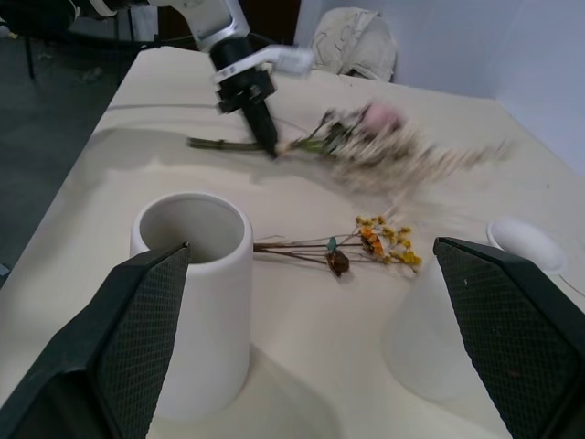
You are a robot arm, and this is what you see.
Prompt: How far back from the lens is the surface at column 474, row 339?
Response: approximately 8.4 cm

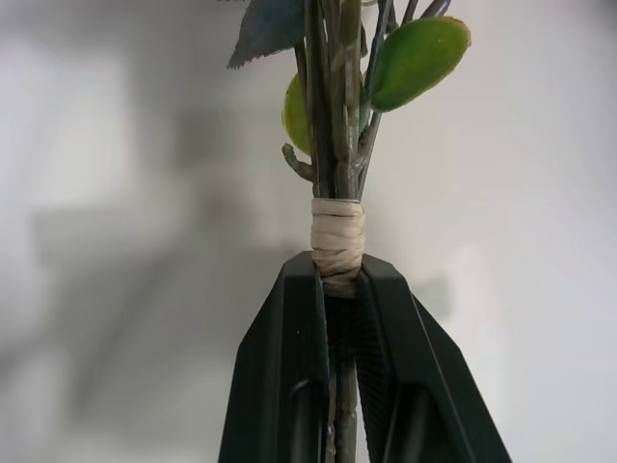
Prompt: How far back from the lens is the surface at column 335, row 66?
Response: approximately 8.4 cm

